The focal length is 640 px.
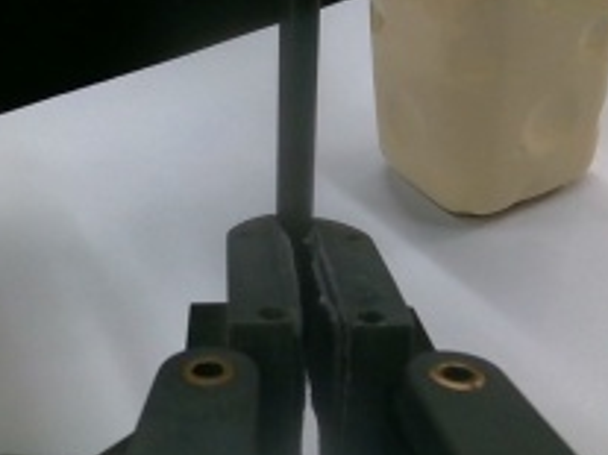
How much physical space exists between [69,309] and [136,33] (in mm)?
640

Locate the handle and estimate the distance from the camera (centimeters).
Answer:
(298, 104), 8.1 centimeters

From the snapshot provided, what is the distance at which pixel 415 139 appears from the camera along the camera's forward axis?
300 mm

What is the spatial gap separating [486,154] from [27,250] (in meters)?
0.236

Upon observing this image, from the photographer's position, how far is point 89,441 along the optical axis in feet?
0.758

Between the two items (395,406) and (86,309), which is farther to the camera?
(86,309)

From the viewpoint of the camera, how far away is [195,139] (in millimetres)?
406

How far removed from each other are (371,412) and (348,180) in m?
0.274

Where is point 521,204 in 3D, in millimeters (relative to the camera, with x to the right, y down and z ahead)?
(101, -11, 311)

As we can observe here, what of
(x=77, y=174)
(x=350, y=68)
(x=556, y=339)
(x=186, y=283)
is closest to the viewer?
(x=556, y=339)

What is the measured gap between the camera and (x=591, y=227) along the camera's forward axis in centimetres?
29.2

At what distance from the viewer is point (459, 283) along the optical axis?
0.275m

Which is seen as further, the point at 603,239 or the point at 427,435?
the point at 603,239

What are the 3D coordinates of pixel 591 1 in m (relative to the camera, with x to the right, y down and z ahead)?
(0.109, -0.086, 0.255)

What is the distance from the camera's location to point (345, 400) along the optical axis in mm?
76

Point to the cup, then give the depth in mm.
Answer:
(497, 60), 254 mm

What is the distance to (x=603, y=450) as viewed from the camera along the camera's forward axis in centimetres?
20.8

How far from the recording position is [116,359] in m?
0.263

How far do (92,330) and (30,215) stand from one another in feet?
0.386
